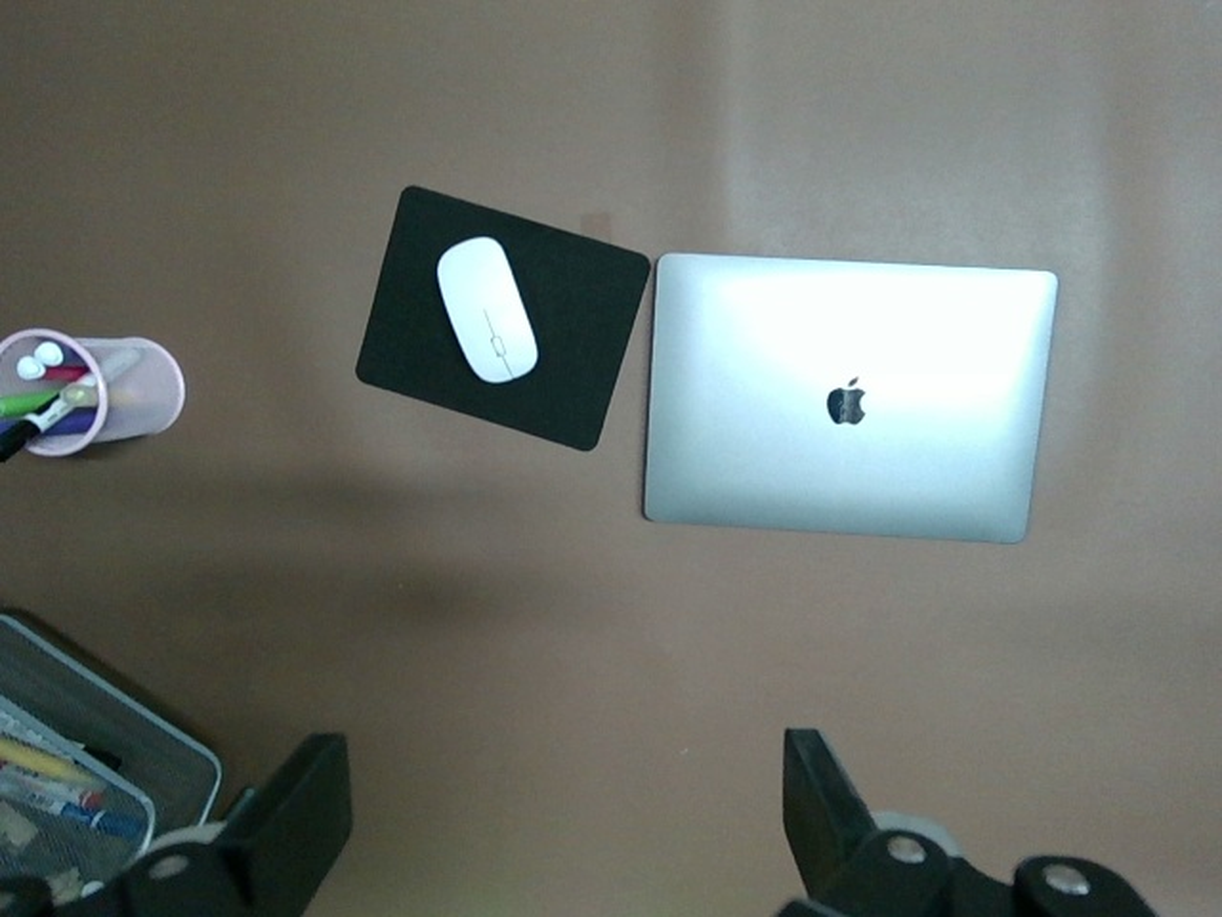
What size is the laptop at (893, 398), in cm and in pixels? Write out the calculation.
Physical size ≈ 30.2 cm
Endpoints: (649, 385), (1040, 407)
Size in the image = sqrt((1040 - 649)^2 + (407 - 385)^2) = 392 px
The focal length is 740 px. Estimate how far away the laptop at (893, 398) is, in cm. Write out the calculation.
Depth = focal length * physical size / size in the image = 740 * 30.2 / 392 = 57.0 cm
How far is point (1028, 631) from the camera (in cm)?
59.8
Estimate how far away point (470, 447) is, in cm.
61.0
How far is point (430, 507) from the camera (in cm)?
62.0
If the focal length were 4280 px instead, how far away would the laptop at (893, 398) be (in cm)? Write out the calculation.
Depth = focal length * physical size / size in the image = 4280 * 30.2 / 392 = 329.7 cm
